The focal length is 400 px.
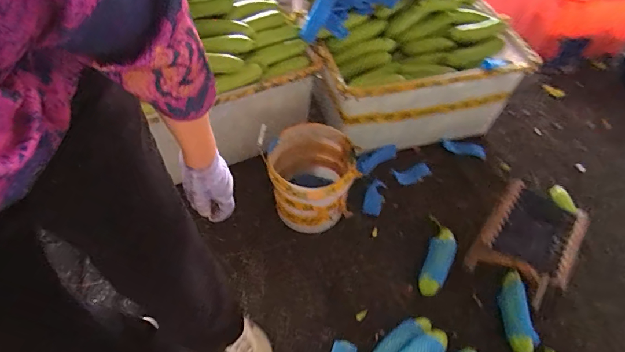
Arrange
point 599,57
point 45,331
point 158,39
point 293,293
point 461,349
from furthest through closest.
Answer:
point 599,57 → point 293,293 → point 461,349 → point 45,331 → point 158,39

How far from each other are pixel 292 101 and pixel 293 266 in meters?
0.525

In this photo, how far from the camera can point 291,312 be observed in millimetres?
1077

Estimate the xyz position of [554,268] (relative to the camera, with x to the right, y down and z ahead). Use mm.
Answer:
(625, 239, 1022)

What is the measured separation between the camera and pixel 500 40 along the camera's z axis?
1.299m

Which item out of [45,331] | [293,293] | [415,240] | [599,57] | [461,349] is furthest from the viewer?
[599,57]

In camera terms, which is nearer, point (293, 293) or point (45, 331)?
point (45, 331)

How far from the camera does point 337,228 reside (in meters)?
1.246

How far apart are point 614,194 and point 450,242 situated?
70.3cm

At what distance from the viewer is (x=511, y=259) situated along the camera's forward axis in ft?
3.588

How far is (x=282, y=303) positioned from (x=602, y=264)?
100.4cm

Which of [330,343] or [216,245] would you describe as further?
[216,245]

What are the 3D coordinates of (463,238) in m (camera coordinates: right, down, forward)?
(0.468, 0.194, 1.223)

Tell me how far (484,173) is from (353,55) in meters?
0.604

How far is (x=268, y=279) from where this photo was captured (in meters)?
1.128

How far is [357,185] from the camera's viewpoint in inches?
52.14

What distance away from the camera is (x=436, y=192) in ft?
4.328

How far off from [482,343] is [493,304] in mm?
117

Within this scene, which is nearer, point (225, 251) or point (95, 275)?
point (95, 275)

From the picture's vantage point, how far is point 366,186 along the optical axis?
1327 millimetres

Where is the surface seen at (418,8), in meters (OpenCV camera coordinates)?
(0.336, -0.531, 1.257)

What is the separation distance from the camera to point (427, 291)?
110.4 cm

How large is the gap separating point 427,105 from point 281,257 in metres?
0.646
